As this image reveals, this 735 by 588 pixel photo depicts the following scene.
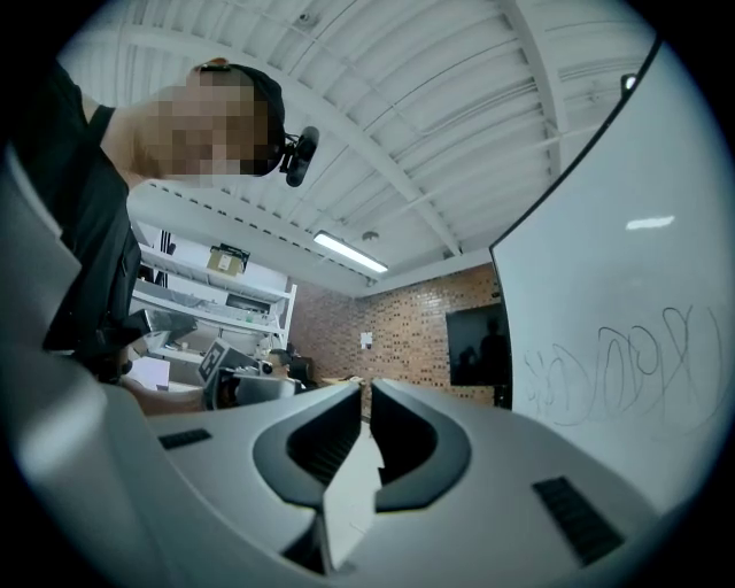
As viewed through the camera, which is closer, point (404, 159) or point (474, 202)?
point (404, 159)

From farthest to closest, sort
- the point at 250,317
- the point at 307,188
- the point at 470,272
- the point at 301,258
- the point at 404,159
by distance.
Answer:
1. the point at 301,258
2. the point at 470,272
3. the point at 250,317
4. the point at 307,188
5. the point at 404,159

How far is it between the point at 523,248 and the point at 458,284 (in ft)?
6.701

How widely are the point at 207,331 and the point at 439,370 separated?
3.902 m

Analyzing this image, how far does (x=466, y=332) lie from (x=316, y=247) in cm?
238.7

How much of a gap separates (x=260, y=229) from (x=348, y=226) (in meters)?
1.430

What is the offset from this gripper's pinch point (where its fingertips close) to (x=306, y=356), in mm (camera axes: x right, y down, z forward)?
(-1811, 1860, 4743)

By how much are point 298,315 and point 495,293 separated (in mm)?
5935

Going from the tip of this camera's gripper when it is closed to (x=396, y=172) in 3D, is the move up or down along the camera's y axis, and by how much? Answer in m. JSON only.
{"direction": "up", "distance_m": 1.163}

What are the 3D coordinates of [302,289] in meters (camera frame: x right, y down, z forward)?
(-2.414, -0.097, 6.276)

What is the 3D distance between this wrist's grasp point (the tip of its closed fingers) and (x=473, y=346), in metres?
1.662

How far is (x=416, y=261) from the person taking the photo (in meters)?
3.038

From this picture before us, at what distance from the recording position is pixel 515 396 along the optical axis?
0.432m

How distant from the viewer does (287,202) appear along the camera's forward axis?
1.905m

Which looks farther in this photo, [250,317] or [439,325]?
[439,325]

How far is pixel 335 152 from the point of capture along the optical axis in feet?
4.358

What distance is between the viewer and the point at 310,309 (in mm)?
5387

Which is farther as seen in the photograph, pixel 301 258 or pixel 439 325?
pixel 301 258

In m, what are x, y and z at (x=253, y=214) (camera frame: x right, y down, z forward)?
(-1.530, -1.056, 1.975)

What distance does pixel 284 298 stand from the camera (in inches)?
80.17

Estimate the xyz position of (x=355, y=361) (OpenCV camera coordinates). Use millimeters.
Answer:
(-238, 1415, 3426)

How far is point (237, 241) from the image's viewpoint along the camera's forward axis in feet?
7.121

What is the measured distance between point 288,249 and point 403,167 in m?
2.163

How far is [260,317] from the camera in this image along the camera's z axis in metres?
2.019

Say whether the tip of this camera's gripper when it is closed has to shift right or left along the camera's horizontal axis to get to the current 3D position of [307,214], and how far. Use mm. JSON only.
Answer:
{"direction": "left", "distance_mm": 781}

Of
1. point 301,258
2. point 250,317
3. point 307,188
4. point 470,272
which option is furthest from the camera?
point 301,258

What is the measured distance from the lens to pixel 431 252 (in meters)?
2.851
